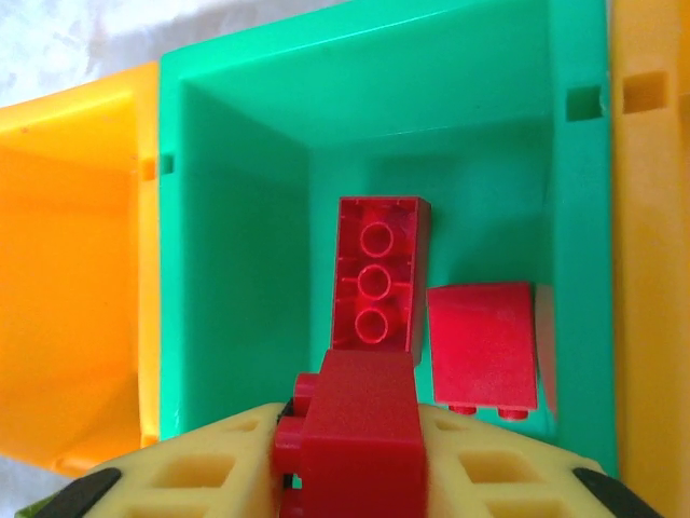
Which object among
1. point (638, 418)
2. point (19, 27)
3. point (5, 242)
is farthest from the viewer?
point (19, 27)

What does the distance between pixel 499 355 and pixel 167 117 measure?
0.413ft

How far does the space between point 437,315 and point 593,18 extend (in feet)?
0.288

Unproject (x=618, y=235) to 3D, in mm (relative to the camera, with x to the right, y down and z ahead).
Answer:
(53, -5, 81)

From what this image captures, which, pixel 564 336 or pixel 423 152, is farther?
pixel 423 152

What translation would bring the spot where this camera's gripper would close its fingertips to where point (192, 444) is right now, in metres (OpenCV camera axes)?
(-0.026, -0.005, -0.022)

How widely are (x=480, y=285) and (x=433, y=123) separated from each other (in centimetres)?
7.0

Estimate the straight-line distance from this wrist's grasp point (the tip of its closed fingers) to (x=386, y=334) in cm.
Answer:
6.6

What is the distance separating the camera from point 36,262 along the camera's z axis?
20.2cm

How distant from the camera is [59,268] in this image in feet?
0.695

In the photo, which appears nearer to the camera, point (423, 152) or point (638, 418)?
point (638, 418)

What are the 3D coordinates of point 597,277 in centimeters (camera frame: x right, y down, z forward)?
(4.9, 0.3, 8.2)

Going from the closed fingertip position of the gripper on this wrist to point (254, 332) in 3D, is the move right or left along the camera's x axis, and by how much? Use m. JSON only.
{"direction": "left", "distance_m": 0.034}

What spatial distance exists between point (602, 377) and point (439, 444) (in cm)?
3.7

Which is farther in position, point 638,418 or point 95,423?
point 95,423

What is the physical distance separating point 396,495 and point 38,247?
0.211 m

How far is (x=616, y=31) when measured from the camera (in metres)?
0.080

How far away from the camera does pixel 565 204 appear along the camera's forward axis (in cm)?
8.5

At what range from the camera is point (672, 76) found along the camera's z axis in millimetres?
76

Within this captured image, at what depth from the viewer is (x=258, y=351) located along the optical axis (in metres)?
0.159

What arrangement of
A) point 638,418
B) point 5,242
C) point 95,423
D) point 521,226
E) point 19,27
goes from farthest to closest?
point 19,27 > point 95,423 > point 5,242 > point 521,226 > point 638,418

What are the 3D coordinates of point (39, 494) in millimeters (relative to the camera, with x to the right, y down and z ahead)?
(-213, 161, 292)

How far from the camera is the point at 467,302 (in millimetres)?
135

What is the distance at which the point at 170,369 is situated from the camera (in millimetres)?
129

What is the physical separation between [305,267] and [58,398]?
0.144 meters

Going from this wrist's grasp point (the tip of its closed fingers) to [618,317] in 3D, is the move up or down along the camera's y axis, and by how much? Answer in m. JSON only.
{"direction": "up", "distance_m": 0.025}

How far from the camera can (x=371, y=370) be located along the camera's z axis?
3.46 inches
